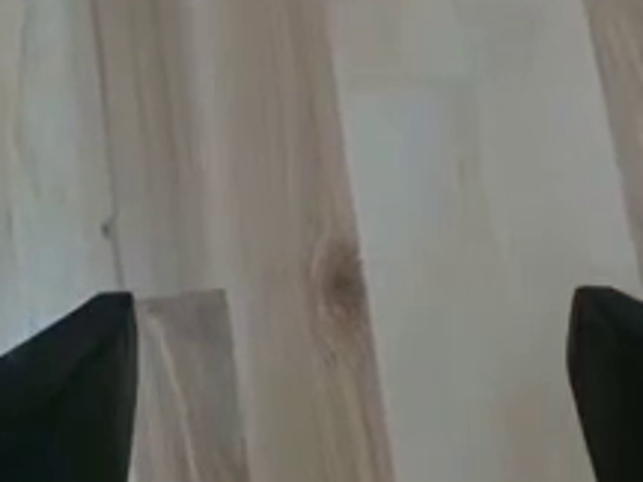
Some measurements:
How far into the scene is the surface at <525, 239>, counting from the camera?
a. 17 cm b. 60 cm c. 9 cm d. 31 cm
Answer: d
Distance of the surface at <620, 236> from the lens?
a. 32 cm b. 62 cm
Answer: a
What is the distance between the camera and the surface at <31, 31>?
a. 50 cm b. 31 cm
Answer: b
